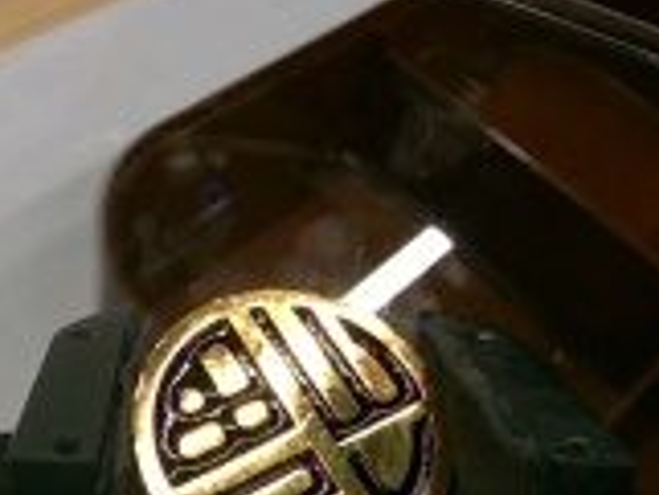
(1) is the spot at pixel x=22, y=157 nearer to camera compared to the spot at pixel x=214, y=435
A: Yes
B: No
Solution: B: No
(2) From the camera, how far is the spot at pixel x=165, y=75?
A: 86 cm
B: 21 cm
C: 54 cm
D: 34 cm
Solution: D: 34 cm
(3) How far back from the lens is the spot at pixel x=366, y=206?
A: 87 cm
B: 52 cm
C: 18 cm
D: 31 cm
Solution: D: 31 cm
